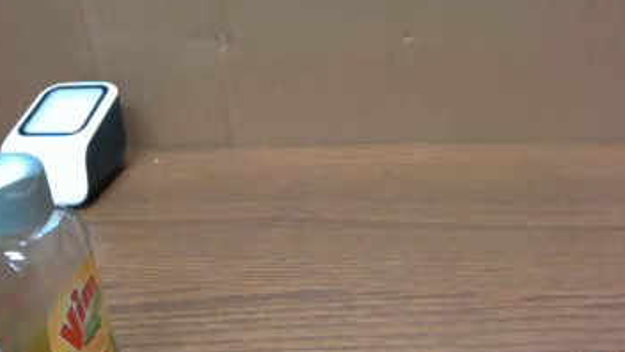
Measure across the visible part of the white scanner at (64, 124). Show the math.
Physical span ≈ 11.2 cm
Endpoints: (36, 98), (116, 173)
Span in pixels = √((116 − 36)² + (173 − 98)²) = 110 px
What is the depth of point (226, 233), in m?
0.49
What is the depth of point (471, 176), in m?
0.55
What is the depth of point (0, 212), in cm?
23.2
